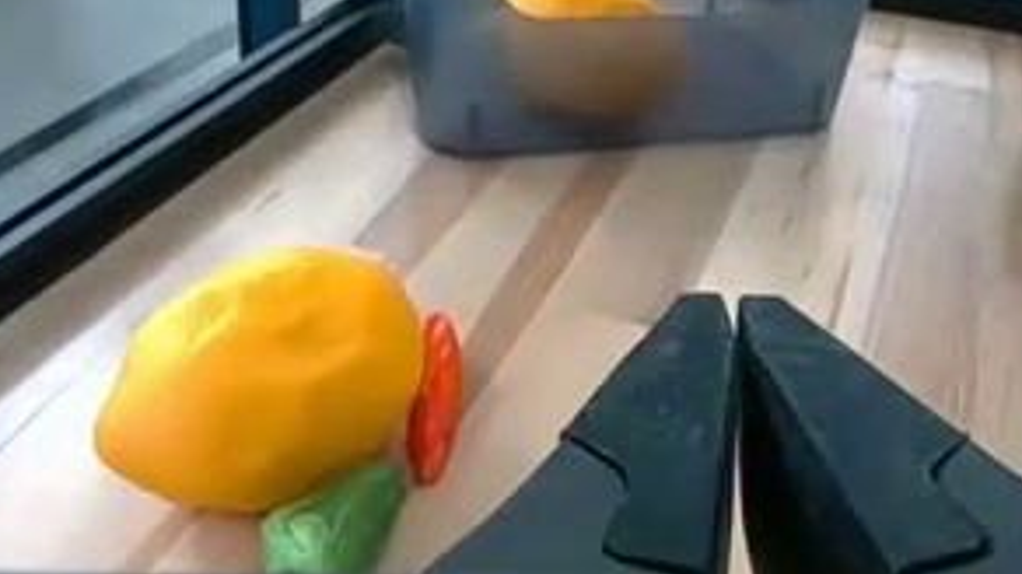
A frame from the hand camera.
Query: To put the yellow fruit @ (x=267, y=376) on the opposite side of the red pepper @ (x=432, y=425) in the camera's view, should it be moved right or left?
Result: Right.
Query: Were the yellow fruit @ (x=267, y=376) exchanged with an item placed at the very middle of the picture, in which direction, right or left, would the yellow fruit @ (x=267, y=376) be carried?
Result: Right.
